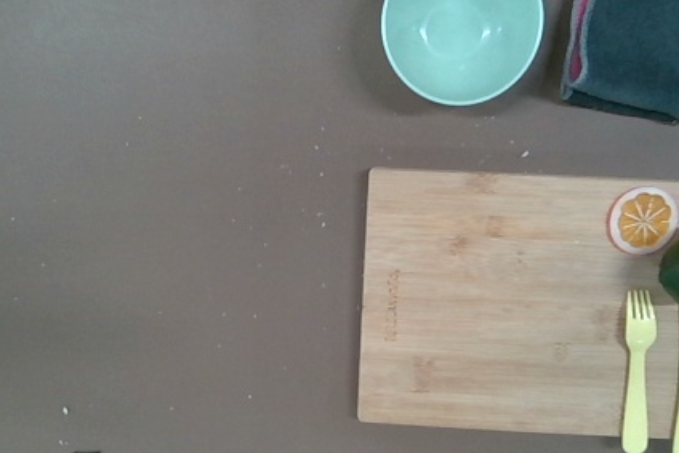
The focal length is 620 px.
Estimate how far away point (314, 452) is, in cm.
60.7
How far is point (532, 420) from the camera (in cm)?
57.0
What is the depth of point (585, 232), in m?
0.526
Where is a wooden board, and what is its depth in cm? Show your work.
Pixel: (508, 300)
Edges: (552, 432), (564, 177)
Size in pixels = sqrt((564 - 552)^2 + (432 - 177)^2) = 255 px
True size ≈ 23.7 cm
Depth = focal length * true size / size in pixels = 620 * 23.7 / 255 = 57.6 cm
